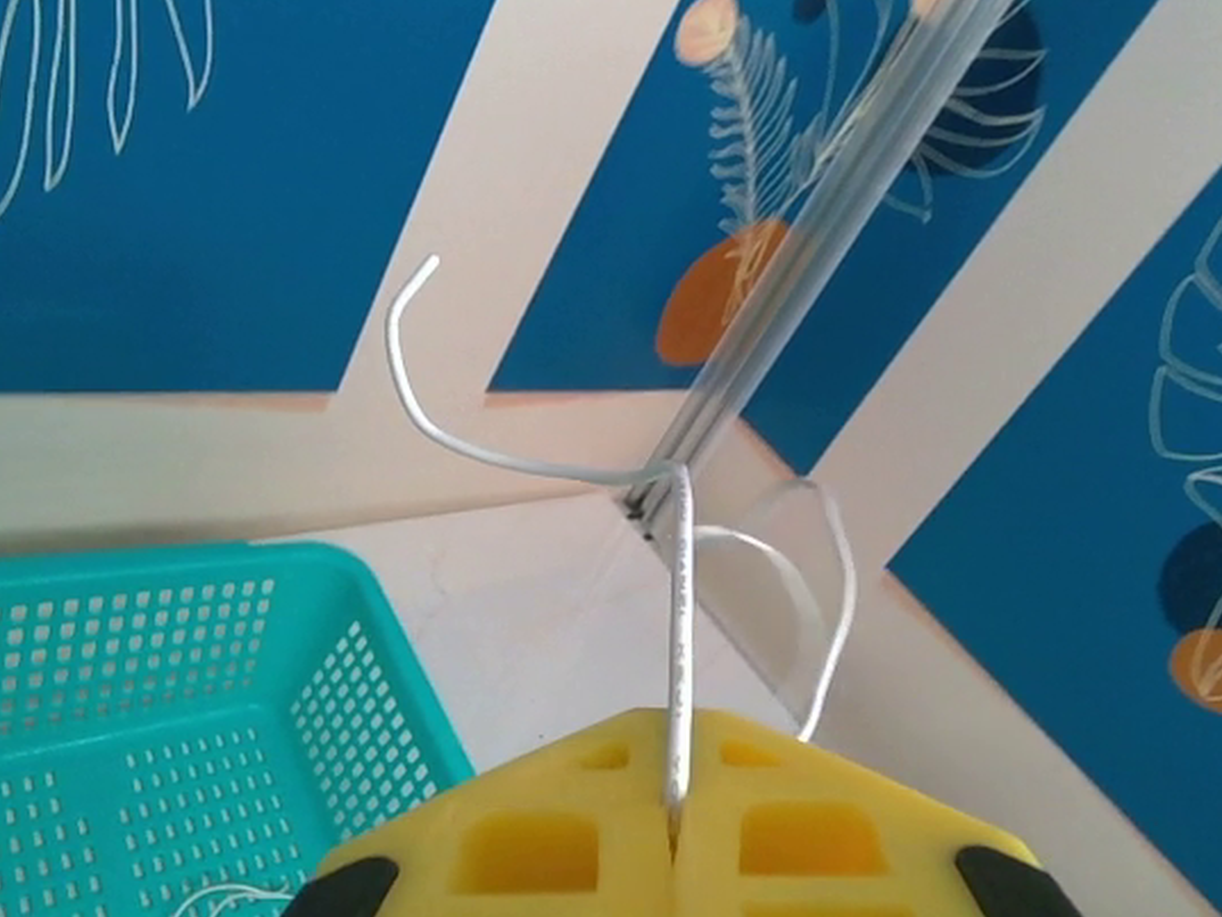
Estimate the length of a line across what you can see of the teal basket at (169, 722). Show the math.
Real span ≈ 16.6 cm
Edge pixels: (193, 550), (203, 887)
Span in pixels = √((203 − 193)² + (887 − 550)²) = 337 px
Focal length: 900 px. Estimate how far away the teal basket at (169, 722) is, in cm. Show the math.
Distance from the camera = focal length × real span ÷ span in pixels = 900 × 16.6 ÷ 337 = 44.3 cm
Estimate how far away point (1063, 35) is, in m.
0.680
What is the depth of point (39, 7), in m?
0.362
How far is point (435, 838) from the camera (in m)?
0.066
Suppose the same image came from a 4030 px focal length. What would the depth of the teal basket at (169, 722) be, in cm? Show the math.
Distance from the camera = focal length × real span ÷ span in pixels = 4030 × 16.6 ÷ 337 = 198.5 cm
